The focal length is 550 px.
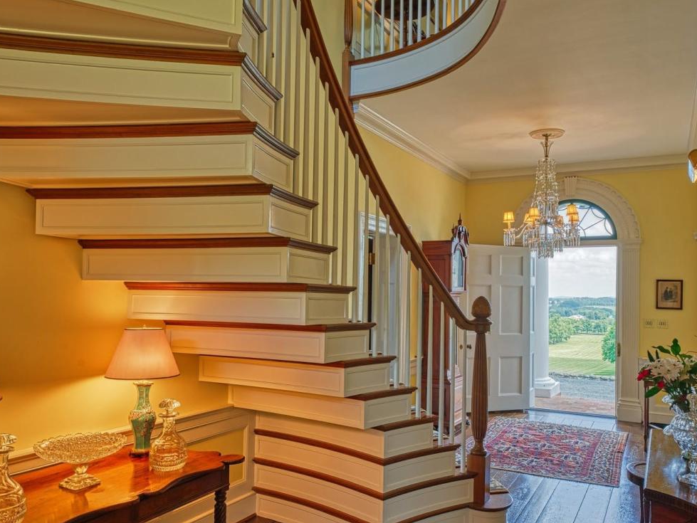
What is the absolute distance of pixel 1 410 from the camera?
221 cm

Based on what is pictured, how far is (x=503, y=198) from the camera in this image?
295 inches

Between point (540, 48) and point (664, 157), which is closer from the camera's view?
point (540, 48)

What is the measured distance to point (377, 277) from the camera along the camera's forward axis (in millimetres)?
3109

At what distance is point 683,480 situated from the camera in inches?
77.1

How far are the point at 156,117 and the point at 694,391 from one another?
2170 mm

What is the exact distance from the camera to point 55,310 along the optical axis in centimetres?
246

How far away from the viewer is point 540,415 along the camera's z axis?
6699mm

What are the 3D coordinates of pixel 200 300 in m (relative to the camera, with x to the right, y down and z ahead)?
(-0.73, 0.19, 2.72)

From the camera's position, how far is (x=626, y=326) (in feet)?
21.8

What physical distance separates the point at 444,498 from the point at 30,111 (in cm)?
287

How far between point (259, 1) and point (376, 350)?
1.86m

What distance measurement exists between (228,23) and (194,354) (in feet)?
6.36

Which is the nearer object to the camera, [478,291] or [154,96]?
[154,96]

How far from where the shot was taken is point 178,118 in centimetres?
193

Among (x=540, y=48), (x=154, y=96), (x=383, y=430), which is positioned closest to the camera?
(x=154, y=96)

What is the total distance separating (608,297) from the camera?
845 cm

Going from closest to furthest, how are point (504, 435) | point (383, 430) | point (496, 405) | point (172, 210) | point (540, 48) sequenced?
point (172, 210), point (383, 430), point (540, 48), point (504, 435), point (496, 405)

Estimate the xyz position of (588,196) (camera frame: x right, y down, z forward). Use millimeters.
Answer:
(2972, -800, 7009)

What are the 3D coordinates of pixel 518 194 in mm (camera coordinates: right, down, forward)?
(2233, -876, 7401)

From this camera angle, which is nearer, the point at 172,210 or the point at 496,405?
the point at 172,210

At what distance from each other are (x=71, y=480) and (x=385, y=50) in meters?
4.19

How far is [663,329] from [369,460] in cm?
496
